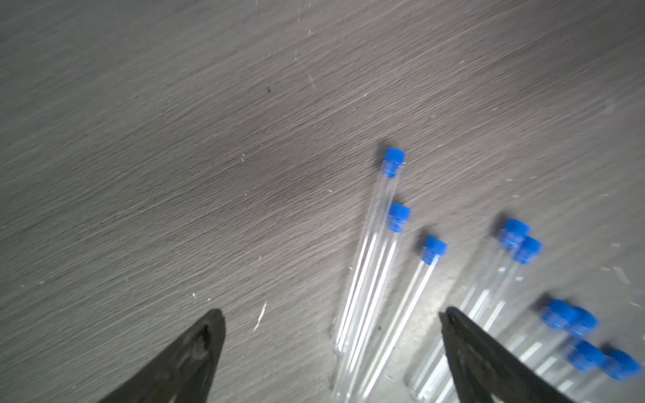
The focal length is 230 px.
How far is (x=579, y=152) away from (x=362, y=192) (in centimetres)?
19.2

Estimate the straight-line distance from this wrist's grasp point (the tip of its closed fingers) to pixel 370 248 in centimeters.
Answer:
10.2

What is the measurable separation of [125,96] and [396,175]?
0.754 ft

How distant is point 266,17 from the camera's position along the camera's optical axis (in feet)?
0.62

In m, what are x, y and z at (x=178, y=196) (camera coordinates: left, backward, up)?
(0.120, -0.184, 0.000)

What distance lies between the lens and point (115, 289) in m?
0.18

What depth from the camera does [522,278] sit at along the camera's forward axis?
0.19m

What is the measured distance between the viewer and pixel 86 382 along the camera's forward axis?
178 mm

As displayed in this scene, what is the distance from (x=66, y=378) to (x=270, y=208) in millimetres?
203

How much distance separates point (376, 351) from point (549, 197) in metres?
0.19

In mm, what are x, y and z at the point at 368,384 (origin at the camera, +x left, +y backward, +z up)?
(-37, -188, -146)

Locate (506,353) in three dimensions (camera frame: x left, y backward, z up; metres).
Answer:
(-0.056, -0.069, -0.045)

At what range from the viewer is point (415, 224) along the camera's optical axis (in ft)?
0.63

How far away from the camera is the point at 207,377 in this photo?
85 millimetres

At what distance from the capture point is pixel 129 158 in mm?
181

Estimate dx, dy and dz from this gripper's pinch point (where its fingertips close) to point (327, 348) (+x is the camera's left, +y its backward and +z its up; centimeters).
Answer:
(-0.2, -9.2, -6.8)

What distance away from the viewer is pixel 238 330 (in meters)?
0.18

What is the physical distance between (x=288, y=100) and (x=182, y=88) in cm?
8.7

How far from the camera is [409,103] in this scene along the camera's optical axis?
0.632ft

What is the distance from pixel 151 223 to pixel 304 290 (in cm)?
13.5

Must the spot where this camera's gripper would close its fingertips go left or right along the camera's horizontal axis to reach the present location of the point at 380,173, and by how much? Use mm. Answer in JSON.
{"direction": "right", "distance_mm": 47}

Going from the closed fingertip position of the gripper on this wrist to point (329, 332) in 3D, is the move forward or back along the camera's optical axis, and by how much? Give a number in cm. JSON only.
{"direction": "forward", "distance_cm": 9.2}
